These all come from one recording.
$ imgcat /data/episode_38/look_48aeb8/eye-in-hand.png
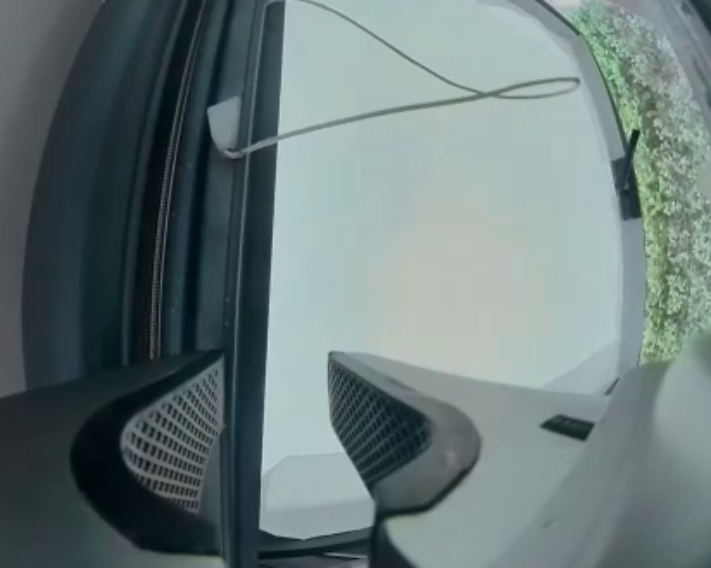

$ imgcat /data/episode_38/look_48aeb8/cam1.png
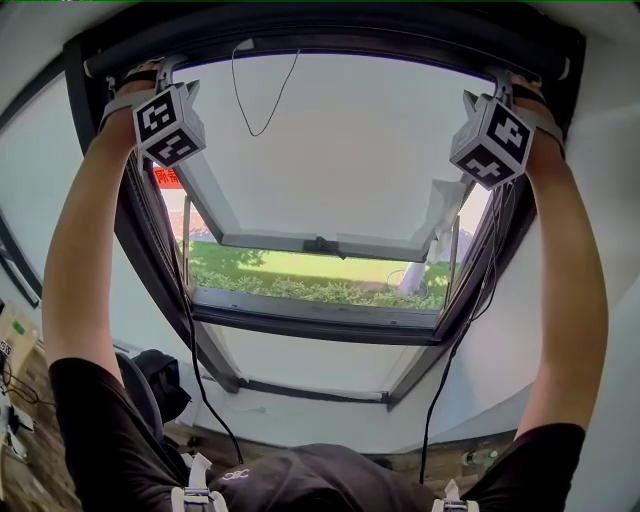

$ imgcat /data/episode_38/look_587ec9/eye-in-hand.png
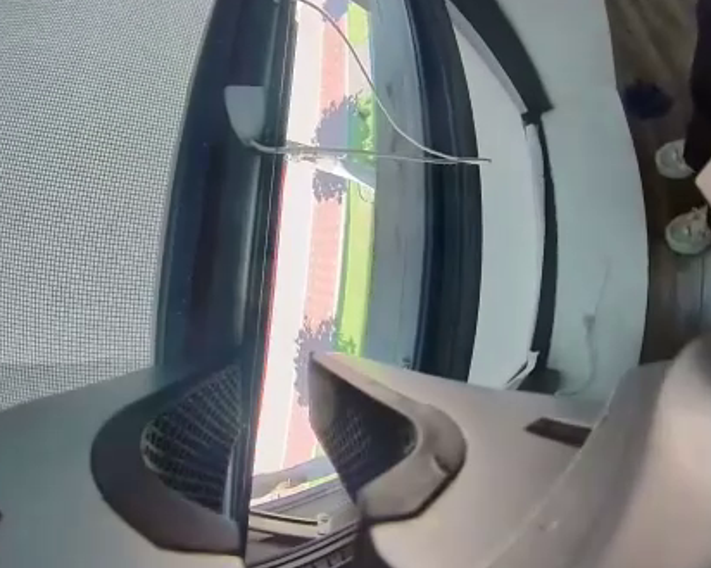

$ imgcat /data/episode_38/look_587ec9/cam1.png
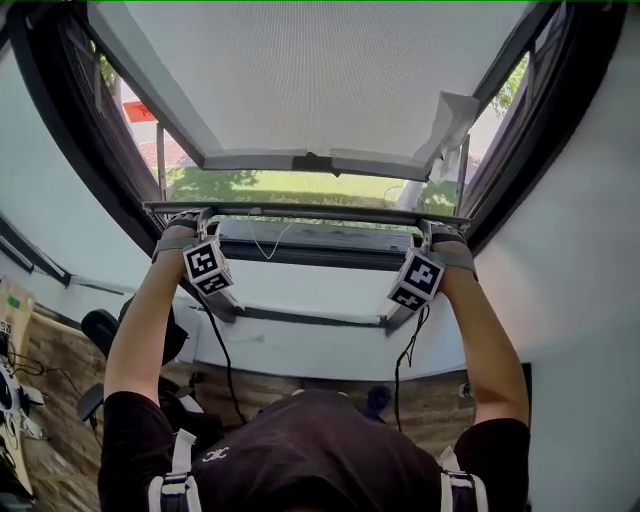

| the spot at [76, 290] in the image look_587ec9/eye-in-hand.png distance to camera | 19.6 cm |
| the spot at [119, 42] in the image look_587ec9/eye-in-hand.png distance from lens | 15.3 cm |
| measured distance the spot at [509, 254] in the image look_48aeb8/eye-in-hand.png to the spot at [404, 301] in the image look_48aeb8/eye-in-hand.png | 15.7 cm |
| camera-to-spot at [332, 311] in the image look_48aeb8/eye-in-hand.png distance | 22.7 cm |
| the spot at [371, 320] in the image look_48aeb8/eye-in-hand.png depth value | 24.2 cm |
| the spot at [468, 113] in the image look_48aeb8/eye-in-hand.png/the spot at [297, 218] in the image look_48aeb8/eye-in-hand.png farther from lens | the spot at [468, 113] in the image look_48aeb8/eye-in-hand.png |
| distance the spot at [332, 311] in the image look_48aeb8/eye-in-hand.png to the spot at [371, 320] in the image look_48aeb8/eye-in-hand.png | 3.8 cm |
